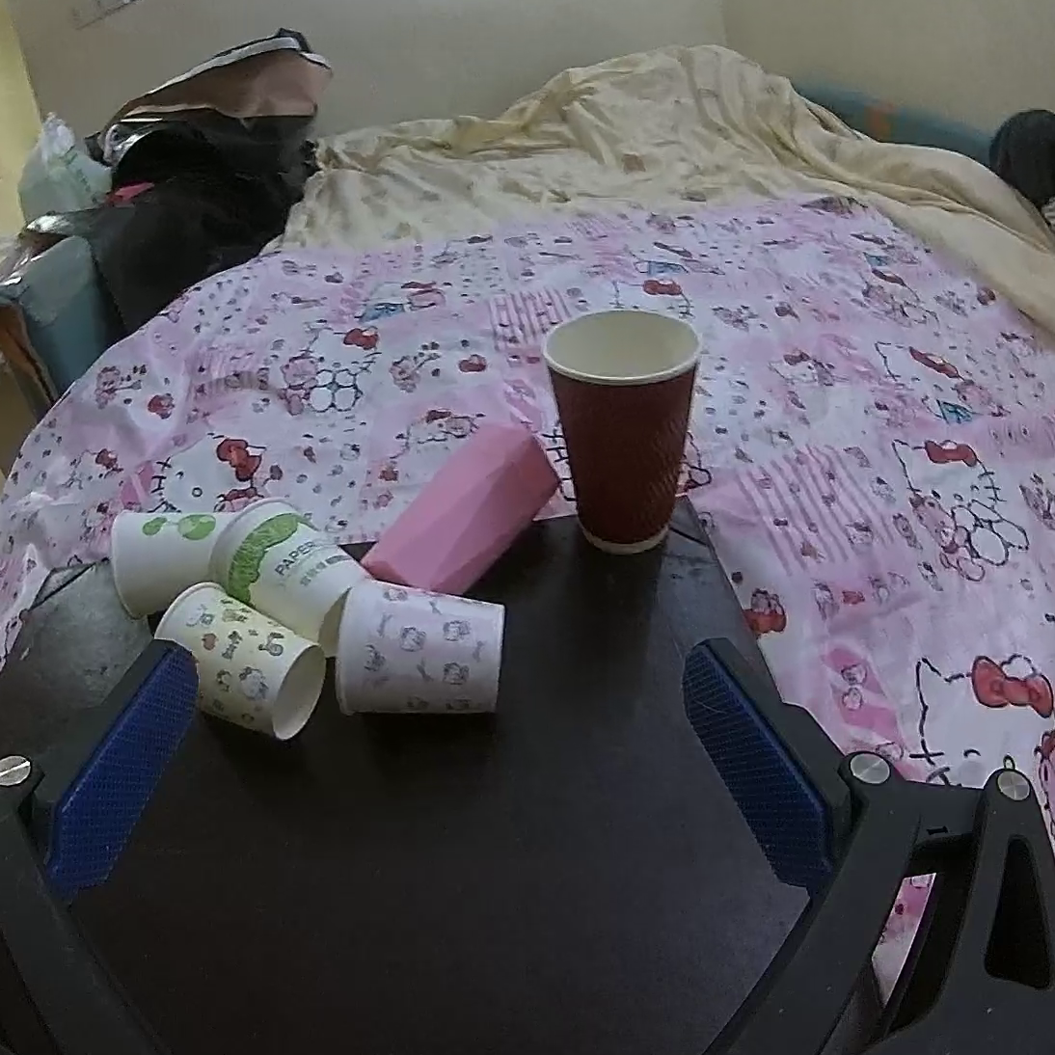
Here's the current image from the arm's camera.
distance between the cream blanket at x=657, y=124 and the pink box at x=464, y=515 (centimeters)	129.3
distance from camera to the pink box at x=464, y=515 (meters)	0.328
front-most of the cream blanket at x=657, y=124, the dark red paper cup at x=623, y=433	dark red paper cup
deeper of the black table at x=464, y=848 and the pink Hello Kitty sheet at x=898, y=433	pink Hello Kitty sheet
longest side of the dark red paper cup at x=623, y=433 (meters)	0.146
